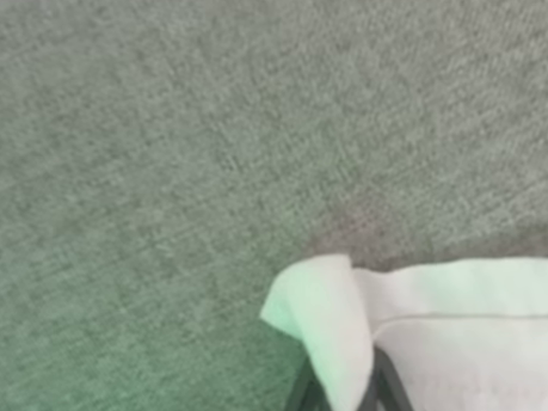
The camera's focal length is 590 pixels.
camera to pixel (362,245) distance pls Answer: About 9.8 centimeters.
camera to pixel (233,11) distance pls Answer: About 10.5 centimeters.
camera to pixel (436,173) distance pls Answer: About 9.8 centimeters.
